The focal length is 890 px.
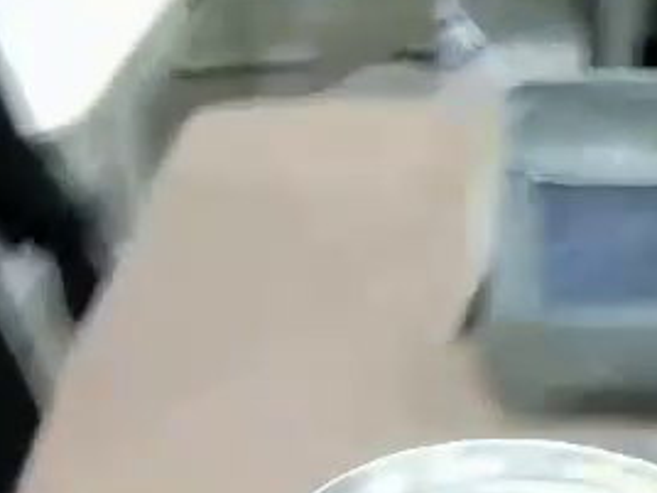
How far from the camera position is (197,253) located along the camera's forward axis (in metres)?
0.70

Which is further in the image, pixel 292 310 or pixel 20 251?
pixel 20 251

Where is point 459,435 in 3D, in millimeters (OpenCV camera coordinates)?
(79, 114, 526)

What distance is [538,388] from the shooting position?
20.06 inches

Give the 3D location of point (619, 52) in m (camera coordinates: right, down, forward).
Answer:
(0.565, -0.399, 1.689)

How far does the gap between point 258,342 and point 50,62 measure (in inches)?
24.93

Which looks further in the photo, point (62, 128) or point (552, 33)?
point (552, 33)

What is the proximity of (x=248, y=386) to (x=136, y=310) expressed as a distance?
0.13 m

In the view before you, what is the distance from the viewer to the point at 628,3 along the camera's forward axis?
5.320 ft

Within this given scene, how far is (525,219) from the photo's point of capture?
664 mm

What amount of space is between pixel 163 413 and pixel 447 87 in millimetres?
1449

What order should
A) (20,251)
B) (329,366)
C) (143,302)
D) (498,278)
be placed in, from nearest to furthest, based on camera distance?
(498,278) < (329,366) < (143,302) < (20,251)

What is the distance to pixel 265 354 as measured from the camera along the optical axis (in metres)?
0.61

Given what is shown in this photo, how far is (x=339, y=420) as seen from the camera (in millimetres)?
550

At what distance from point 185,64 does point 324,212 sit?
2.40 m

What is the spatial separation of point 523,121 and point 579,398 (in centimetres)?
28.0

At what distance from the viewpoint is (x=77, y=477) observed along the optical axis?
1.788 ft

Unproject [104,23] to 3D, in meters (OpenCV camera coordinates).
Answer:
(-0.307, -0.305, 1.166)

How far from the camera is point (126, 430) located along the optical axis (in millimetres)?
571

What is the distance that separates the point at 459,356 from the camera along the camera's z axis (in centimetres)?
57.9

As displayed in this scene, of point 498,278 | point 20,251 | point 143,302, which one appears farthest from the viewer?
point 20,251

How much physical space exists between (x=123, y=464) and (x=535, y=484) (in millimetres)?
470

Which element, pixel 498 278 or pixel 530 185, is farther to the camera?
pixel 530 185
